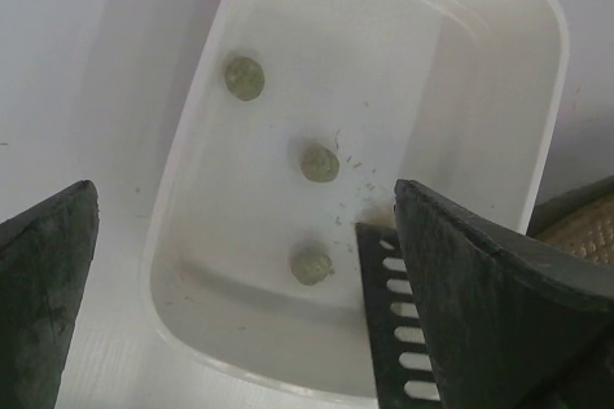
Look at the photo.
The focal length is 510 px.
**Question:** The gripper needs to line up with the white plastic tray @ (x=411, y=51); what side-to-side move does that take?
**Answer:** right 14.7 centimeters

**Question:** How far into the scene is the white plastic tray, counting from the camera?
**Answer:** approximately 45.4 centimeters

